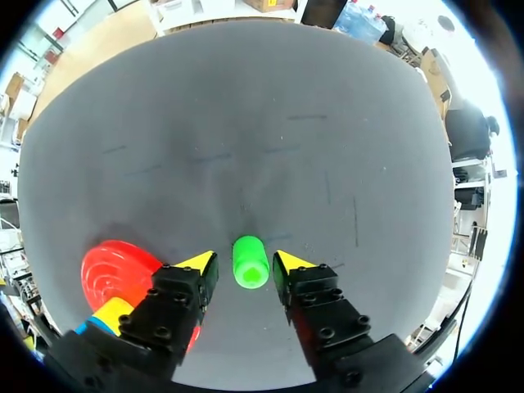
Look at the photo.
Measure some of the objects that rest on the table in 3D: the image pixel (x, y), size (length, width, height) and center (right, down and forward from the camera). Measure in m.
green cylinder: [250, 262]; [0.026, 0.022, 0.054]; [-0.009, 0.045, 0.126] m

